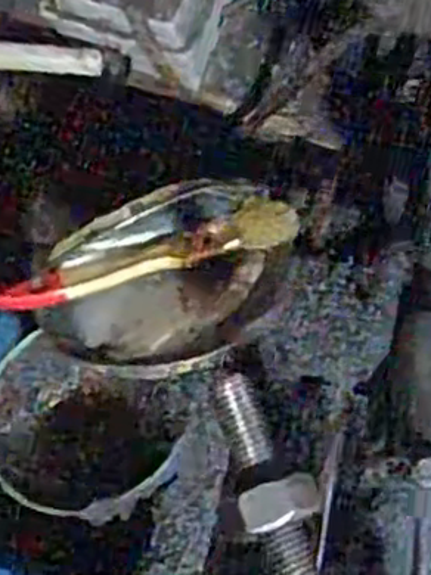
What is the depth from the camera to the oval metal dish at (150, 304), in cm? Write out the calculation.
Opposite edges: (35, 267), (289, 267)
Real size across the view ≈ 14.6 cm
Apparent size = 289 - 35 = 254 px
Focal length ≈ 940 px
Distance = focal length × real size / apparent size = 940 × 14.6 / 254 = 54.0 cm
